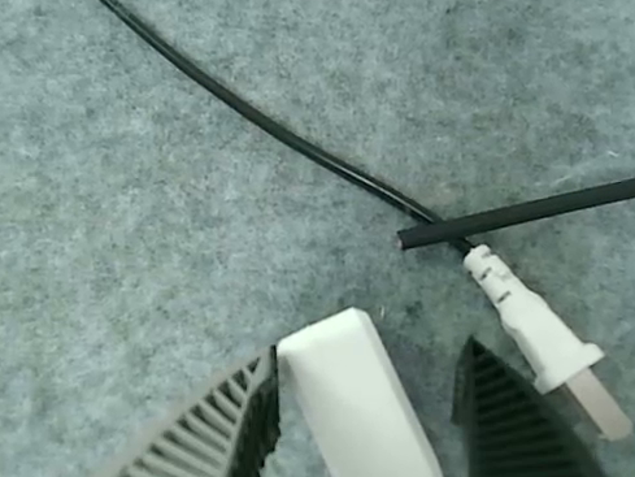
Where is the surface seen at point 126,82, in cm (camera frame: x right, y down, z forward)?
(-5.3, -4.3, 16.7)

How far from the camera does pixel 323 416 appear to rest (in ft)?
0.39

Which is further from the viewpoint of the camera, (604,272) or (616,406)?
(604,272)

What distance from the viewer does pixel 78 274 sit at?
154 millimetres

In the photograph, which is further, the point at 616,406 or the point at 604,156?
the point at 604,156

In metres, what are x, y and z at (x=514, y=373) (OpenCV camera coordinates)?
(0.038, 0.026, 0.110)

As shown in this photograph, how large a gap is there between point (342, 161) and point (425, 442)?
0.247ft

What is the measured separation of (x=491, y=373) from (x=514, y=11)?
11.2 centimetres

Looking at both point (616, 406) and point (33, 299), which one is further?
point (33, 299)

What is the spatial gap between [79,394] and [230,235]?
0.179ft

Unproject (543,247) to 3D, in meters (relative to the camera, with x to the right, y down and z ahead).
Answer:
(0.060, 0.002, 0.155)

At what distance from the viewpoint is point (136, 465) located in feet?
0.29

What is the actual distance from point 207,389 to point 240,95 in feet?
0.29

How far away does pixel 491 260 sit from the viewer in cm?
14.6

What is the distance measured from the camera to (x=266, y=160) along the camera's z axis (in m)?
0.16

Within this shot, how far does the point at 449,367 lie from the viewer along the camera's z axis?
0.15 metres

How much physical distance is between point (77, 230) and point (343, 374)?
8.3 centimetres

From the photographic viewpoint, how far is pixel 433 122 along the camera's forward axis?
163 mm

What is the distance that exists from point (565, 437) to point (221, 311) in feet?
0.29

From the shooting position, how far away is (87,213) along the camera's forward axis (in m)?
0.16

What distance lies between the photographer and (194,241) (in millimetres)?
156
